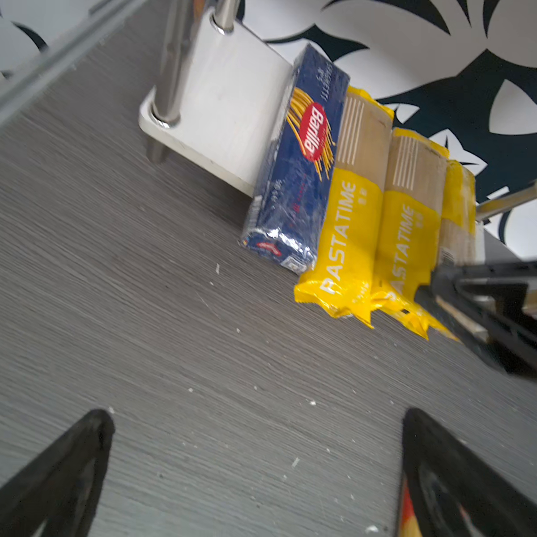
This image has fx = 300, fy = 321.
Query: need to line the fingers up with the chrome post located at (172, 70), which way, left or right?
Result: Left
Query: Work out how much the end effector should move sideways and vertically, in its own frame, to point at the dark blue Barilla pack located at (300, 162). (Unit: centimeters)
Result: Right 5.1 centimeters; up 3.4 centimeters
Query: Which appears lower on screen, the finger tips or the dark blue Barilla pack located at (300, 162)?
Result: The finger tips
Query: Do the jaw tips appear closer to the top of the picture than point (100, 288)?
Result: No
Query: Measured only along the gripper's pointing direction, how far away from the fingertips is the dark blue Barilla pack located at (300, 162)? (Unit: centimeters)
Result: 24.0 centimeters
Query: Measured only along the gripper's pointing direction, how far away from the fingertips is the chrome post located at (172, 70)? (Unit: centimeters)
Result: 21.5 centimeters
